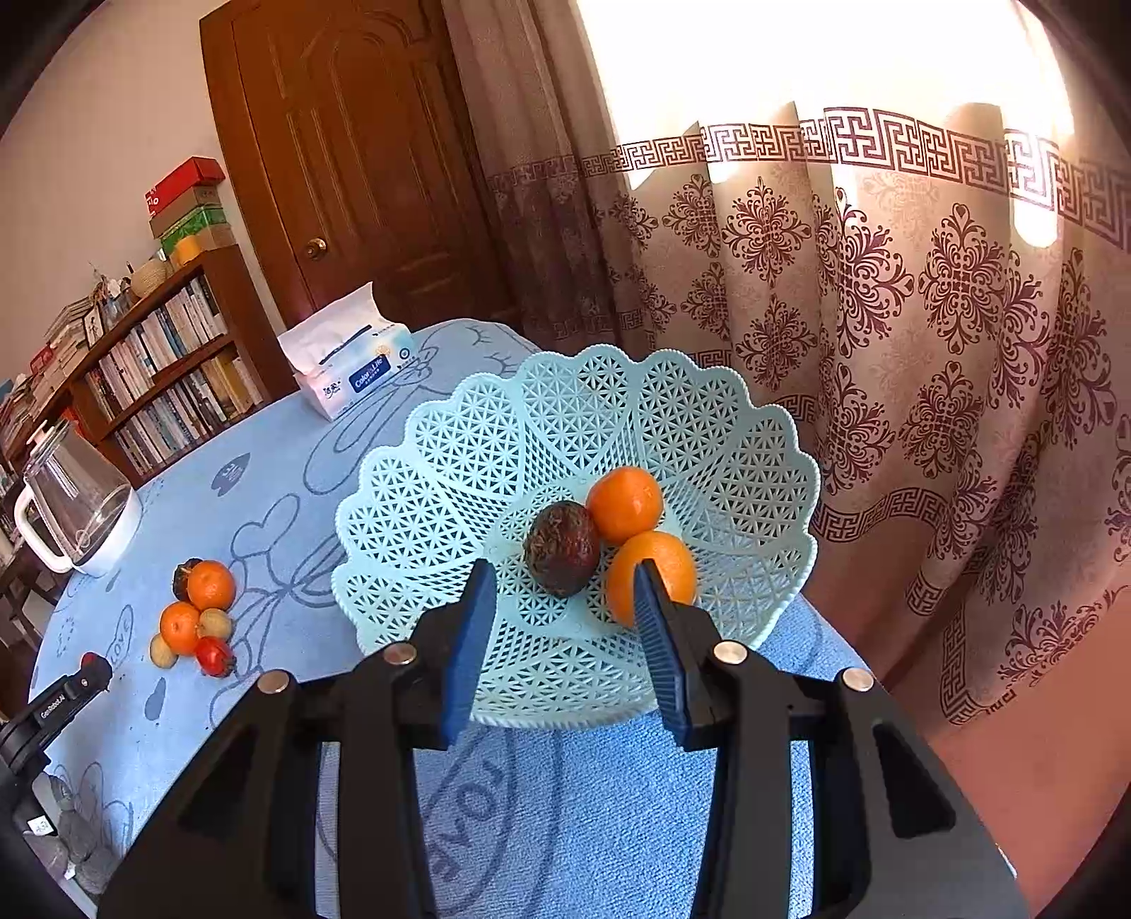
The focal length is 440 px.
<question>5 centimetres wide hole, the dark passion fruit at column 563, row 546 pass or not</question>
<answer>Yep</answer>
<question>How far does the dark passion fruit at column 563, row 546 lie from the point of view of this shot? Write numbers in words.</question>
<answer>Eighteen centimetres</answer>
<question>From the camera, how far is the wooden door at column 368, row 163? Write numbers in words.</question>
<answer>One hundred one centimetres</answer>
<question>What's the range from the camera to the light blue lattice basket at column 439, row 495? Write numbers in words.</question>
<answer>Twenty-four centimetres</answer>
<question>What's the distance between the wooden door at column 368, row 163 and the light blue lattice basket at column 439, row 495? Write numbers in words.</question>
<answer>One hundred thirty-two centimetres</answer>
